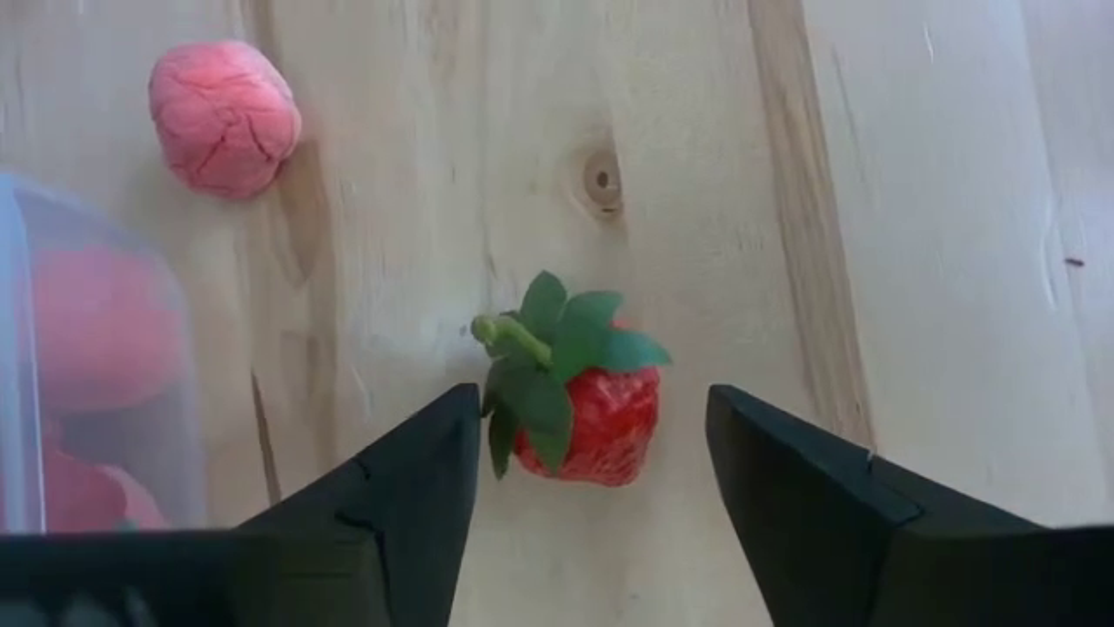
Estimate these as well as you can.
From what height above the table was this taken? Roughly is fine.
It's 122 millimetres up.

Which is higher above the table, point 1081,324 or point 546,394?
Point 546,394 is higher.

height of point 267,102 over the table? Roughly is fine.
It's 16 millimetres up.

